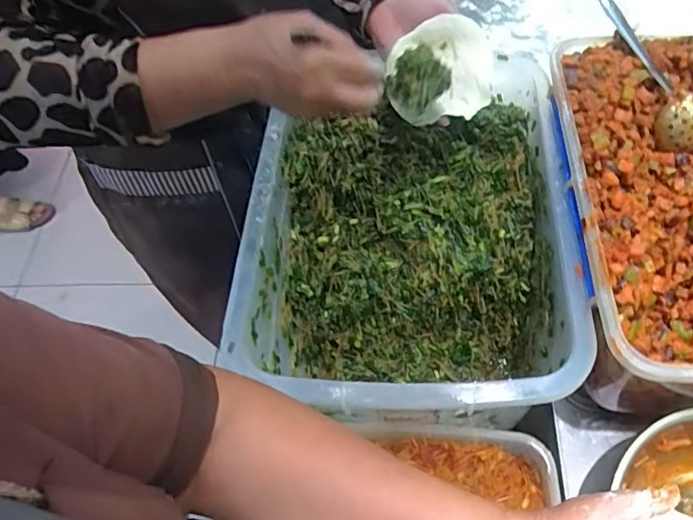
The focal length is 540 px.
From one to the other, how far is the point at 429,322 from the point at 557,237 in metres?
0.194

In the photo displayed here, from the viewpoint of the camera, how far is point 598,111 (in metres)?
0.528

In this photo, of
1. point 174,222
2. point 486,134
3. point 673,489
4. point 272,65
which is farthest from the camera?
point 174,222

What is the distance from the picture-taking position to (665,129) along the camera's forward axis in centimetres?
51.8

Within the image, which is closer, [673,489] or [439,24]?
[673,489]

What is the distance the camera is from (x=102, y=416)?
10.44 inches

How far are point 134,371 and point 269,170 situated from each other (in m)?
0.336

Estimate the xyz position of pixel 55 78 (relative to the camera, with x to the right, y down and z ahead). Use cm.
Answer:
(-22.0, -13.7, 47.6)

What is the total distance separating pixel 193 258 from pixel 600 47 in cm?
61.2

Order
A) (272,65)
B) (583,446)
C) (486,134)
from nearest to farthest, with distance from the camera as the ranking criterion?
(272,65) → (583,446) → (486,134)

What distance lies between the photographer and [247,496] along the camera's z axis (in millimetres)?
321

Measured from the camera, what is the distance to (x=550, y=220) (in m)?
0.543

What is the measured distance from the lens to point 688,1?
914mm

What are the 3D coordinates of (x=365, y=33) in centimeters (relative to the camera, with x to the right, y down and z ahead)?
(2.8, -26.6, 67.4)

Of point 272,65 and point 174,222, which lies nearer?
point 272,65

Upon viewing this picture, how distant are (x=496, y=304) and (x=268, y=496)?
39.6cm

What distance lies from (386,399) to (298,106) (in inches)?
10.46

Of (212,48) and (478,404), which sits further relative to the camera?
(212,48)

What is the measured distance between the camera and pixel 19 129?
499 mm

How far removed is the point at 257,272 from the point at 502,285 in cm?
27.9

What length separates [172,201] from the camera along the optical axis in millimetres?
753

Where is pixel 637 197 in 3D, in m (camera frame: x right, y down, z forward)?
(0.280, -0.060, 0.487)

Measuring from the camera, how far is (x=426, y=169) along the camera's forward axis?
0.674 meters
